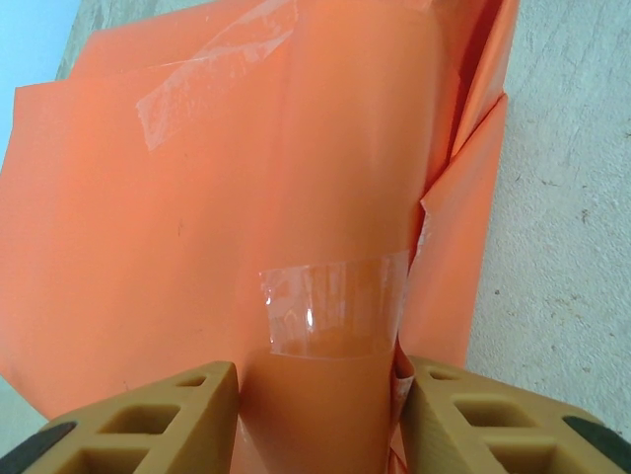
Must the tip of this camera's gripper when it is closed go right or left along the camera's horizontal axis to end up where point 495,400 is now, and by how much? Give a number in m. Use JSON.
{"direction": "right", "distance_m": 0.033}

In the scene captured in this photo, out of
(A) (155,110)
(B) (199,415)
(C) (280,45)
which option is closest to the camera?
(B) (199,415)

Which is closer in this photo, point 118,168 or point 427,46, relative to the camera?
point 427,46

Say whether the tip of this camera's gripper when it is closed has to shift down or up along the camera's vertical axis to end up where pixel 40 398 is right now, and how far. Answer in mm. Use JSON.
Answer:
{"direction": "down", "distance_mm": 27}

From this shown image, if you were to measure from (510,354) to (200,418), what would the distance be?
103 millimetres

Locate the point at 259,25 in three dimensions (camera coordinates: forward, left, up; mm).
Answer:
(101, 14, 55)

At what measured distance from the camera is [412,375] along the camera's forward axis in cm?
7.9

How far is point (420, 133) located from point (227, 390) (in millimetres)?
67

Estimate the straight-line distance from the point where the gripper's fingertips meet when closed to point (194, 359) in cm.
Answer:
3.2

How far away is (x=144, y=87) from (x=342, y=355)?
0.107 metres

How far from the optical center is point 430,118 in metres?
0.077

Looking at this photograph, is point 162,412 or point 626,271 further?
point 626,271

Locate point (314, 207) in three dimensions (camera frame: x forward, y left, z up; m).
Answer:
(0.076, 0.000, 0.005)

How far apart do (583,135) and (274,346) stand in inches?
4.59

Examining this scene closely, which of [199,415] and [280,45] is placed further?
[280,45]

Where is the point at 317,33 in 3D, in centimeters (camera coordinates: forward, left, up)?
(8.1, -0.1, 4.3)

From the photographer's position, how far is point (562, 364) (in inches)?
4.61

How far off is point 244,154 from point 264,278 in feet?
0.111

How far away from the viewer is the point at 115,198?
0.414 ft

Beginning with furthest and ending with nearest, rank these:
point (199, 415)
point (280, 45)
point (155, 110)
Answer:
point (155, 110), point (280, 45), point (199, 415)

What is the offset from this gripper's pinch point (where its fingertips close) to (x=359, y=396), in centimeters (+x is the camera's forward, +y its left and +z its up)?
(-2.1, -0.8, 0.4)

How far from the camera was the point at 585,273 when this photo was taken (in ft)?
0.383

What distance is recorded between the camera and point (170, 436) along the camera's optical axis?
6.0cm

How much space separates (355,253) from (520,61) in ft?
0.361

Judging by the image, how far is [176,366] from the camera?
103mm

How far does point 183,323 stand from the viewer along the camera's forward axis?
10.3 cm

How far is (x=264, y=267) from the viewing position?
0.277 feet
